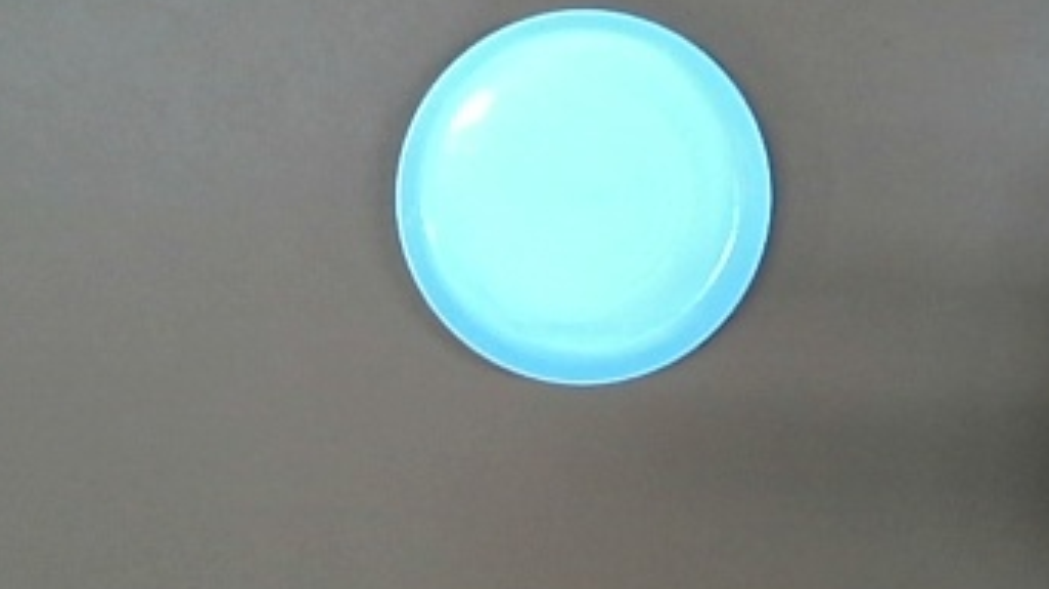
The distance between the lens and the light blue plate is 60.3 centimeters.
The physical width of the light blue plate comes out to 18.6 centimeters.
